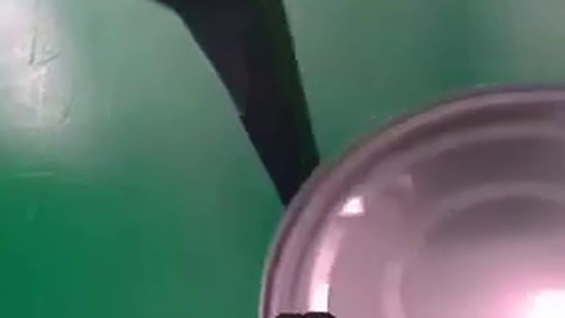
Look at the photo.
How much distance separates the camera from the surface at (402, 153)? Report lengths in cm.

14.2

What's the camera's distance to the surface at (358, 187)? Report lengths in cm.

14.1

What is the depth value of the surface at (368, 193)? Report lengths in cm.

14.1

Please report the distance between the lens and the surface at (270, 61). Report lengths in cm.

13.8

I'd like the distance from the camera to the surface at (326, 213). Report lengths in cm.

13.8

